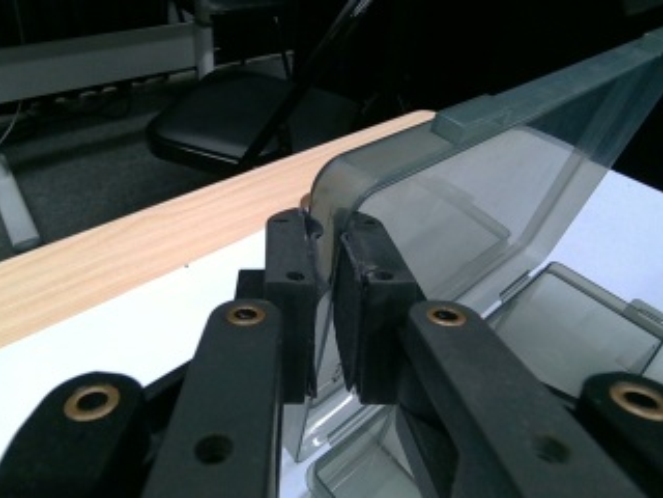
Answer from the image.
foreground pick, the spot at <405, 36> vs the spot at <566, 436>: the spot at <566, 436>
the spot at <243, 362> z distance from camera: 61 millimeters
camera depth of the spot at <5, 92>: 1218 millimeters
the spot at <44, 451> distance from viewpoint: 47 millimeters
